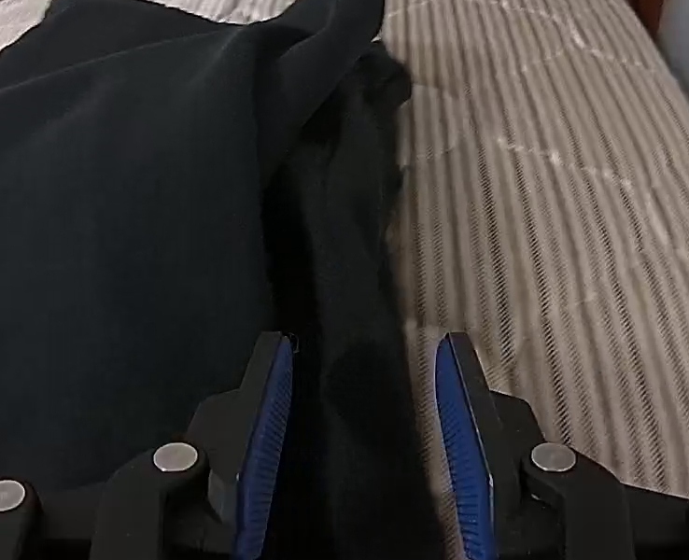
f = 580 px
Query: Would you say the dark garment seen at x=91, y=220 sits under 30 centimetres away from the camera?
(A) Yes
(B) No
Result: (A)
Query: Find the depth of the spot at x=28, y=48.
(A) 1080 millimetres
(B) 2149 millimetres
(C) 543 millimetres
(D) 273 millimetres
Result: (D)
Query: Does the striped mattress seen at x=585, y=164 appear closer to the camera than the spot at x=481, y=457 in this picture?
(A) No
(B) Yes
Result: (A)
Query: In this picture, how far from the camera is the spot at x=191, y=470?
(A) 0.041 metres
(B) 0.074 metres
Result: (B)
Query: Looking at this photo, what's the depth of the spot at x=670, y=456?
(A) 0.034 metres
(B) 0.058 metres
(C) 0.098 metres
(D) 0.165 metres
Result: (D)
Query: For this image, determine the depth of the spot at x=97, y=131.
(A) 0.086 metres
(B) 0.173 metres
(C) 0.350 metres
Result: (B)
